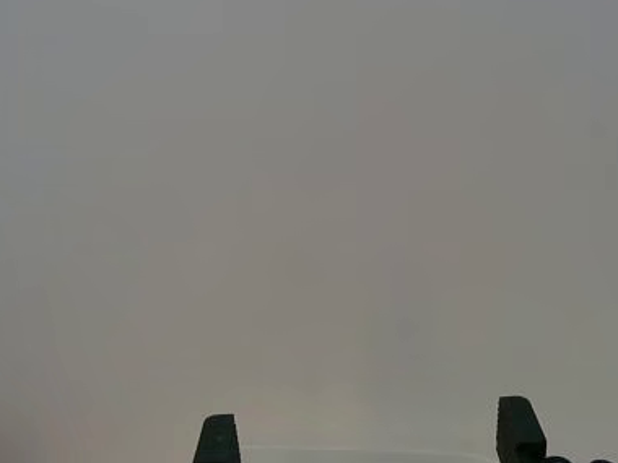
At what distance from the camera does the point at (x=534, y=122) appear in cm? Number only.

35.1

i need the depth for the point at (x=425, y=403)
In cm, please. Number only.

42.4

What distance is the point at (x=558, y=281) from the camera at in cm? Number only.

38.3

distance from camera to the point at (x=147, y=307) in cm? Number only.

42.1

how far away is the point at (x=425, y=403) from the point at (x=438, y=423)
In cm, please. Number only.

1.7

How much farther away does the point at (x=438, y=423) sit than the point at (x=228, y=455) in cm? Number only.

27.6

